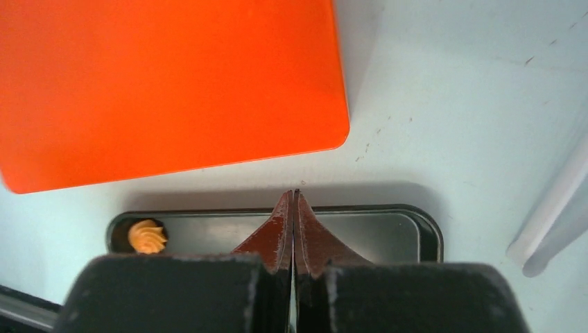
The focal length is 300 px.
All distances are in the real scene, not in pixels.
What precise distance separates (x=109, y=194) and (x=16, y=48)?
163 millimetres

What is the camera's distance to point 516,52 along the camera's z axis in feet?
0.778

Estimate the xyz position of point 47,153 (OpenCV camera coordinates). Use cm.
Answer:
(-20.9, -1.1, 24.8)

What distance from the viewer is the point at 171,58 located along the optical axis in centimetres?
20.8

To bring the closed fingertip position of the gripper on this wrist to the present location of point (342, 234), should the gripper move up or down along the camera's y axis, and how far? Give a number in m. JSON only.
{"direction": "down", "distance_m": 0.050}

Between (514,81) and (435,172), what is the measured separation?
0.314 feet

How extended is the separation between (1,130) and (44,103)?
0.178 feet

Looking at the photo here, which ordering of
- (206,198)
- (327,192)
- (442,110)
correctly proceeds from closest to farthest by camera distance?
(442,110)
(327,192)
(206,198)

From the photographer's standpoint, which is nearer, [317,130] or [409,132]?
[317,130]

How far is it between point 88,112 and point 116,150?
3.5 cm

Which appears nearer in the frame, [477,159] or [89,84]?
[89,84]

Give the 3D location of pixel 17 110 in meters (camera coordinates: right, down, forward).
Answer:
(-0.227, -0.046, 0.241)

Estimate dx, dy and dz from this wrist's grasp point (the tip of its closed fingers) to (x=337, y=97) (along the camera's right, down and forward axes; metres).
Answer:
(0.030, -0.065, 0.061)

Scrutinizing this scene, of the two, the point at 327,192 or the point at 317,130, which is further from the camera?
the point at 327,192

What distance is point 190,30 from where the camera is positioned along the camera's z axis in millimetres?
201

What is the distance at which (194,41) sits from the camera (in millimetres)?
203

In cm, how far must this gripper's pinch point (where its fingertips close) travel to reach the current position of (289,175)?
14.4

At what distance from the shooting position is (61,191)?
346 mm

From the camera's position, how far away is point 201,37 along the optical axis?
0.202 m

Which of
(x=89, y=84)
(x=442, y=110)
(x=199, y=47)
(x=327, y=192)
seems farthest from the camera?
(x=327, y=192)

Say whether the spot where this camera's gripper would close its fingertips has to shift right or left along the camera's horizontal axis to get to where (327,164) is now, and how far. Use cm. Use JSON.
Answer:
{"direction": "right", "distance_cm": 3.1}

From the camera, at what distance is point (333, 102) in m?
0.211

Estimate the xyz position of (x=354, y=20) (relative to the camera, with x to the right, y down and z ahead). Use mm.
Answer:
(49, -124, 252)

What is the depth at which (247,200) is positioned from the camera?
1.007 feet

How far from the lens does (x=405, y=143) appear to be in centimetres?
26.8

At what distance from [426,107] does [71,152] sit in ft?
0.987

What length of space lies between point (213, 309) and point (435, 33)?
276mm
